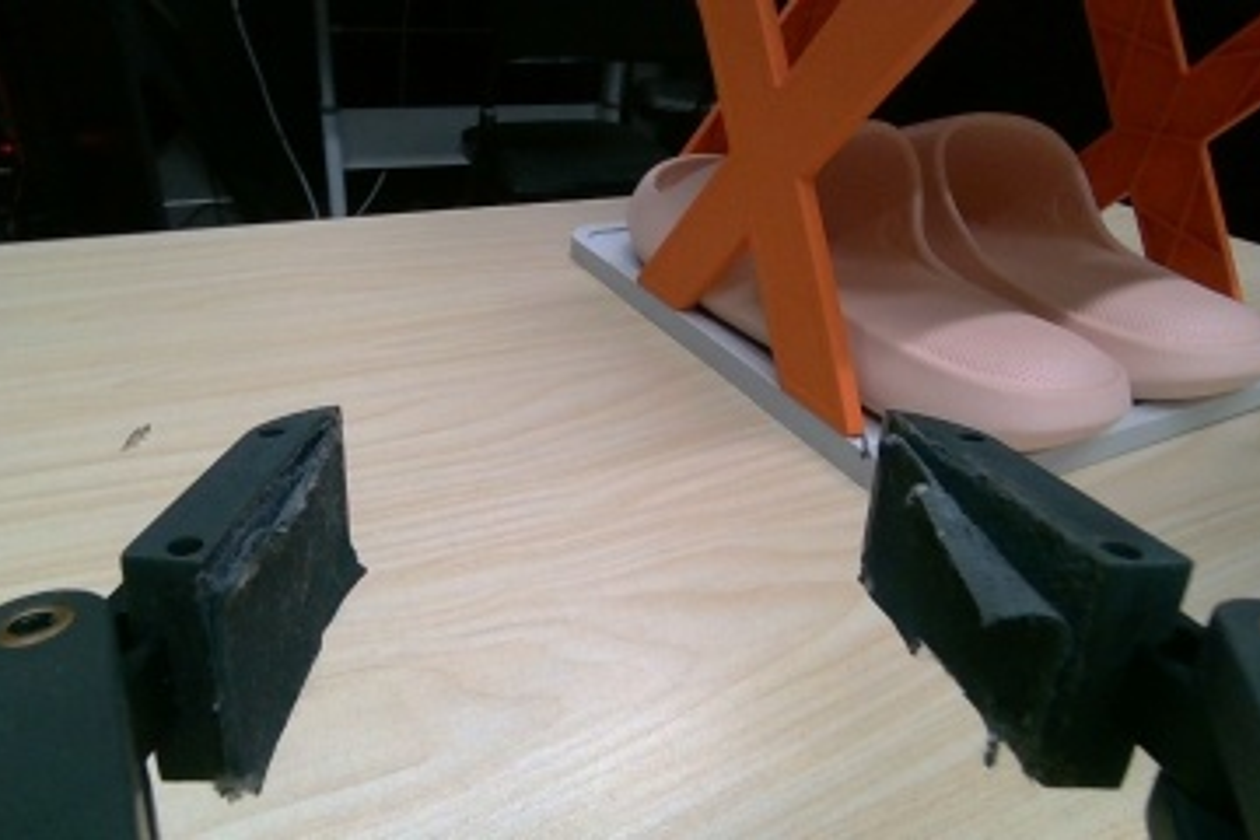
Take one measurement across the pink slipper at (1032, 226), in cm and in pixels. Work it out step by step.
Physical span ~ 15.4 cm
Endpoints: (918, 126), (1217, 390)
Span in pixels = sqrt((1217 - 918)**2 + (390 - 126)**2) = 399 px
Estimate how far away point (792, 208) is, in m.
0.26
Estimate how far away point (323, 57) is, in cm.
177.2
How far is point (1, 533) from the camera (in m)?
0.22
